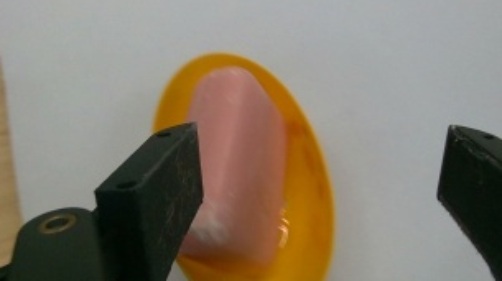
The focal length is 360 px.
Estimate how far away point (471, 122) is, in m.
0.244
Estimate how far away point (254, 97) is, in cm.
15.4
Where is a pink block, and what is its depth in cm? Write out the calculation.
Location: (236, 115)
Opposite edges: (231, 258), (240, 70)
Size in pixels = √((240 − 231)² + (258 − 70)²) = 188 px
Actual size ≈ 7.8 cm
Depth = focal length × actual size ÷ size in pixels = 360 × 7.8 ÷ 188 = 14.9 cm
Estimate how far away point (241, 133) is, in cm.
13.9
